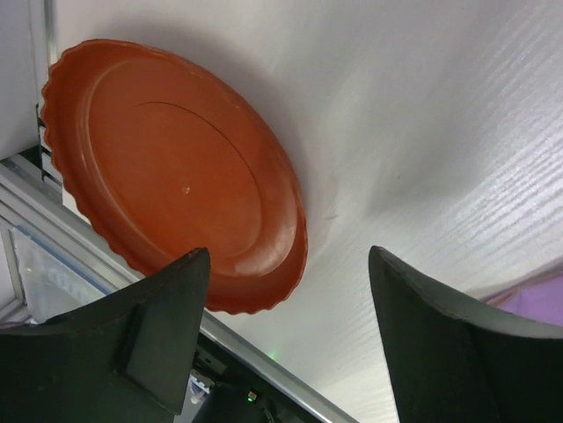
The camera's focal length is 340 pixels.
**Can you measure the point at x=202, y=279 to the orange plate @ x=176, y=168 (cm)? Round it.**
about 8 centimeters

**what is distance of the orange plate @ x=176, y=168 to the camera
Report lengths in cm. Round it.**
about 20 centimeters

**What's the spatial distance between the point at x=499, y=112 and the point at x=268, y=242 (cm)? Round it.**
about 13 centimeters

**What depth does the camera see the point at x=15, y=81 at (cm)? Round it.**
about 24 centimeters

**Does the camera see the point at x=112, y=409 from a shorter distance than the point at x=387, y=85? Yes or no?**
yes

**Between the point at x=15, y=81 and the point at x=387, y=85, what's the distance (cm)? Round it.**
about 26 centimeters

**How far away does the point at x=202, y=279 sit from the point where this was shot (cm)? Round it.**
about 14 centimeters

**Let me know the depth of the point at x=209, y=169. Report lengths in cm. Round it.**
about 19 centimeters

